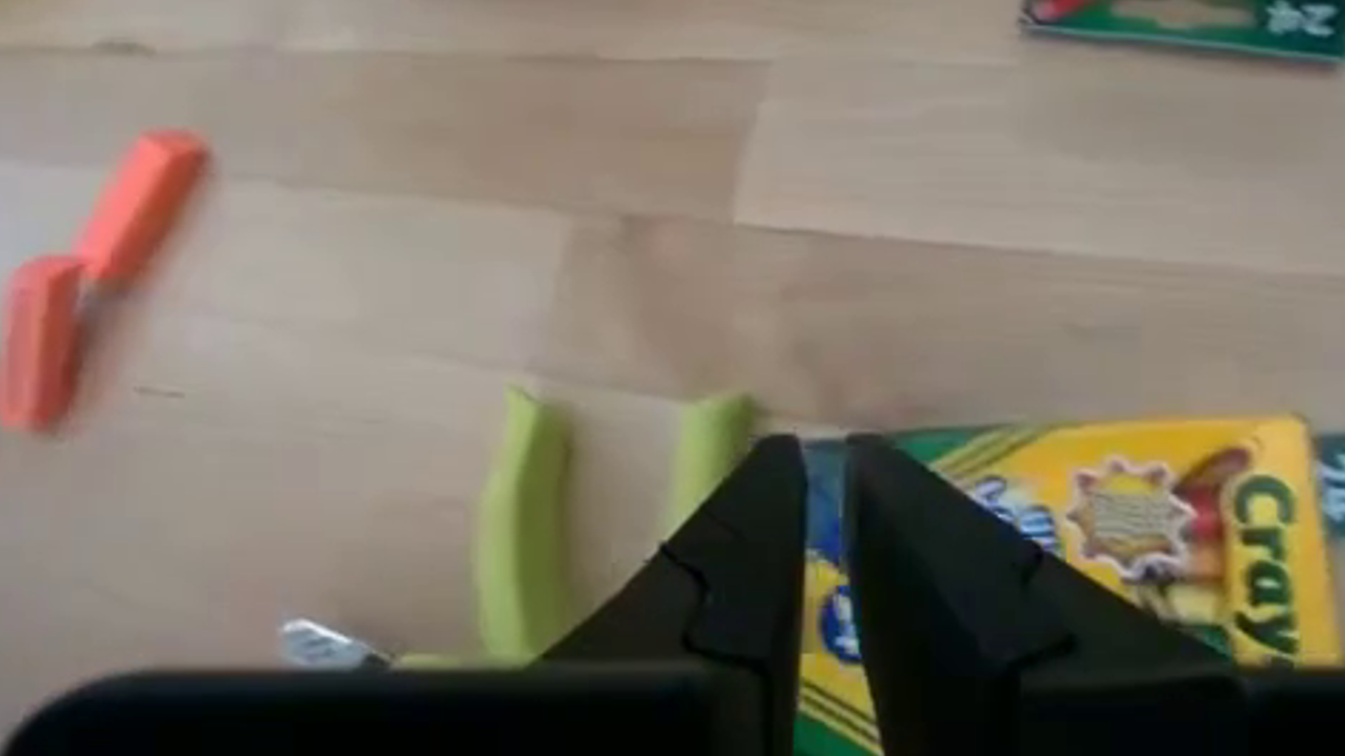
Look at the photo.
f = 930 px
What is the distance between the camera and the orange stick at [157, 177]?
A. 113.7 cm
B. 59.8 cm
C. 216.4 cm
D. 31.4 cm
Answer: D
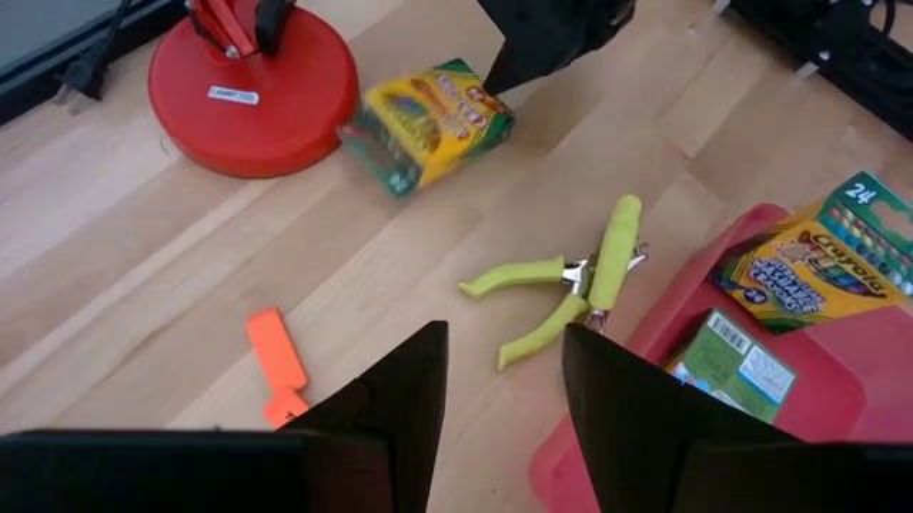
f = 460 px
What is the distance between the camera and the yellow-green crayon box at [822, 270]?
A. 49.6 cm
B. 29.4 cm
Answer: B
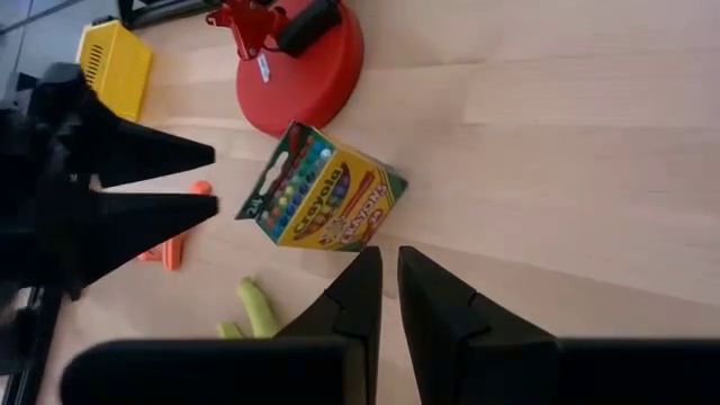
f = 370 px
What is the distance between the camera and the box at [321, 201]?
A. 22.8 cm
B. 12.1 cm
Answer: A
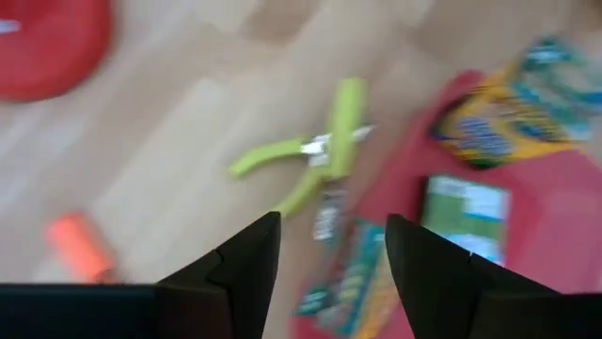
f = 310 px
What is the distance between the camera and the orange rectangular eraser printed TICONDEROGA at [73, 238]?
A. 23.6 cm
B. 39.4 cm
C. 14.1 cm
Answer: A
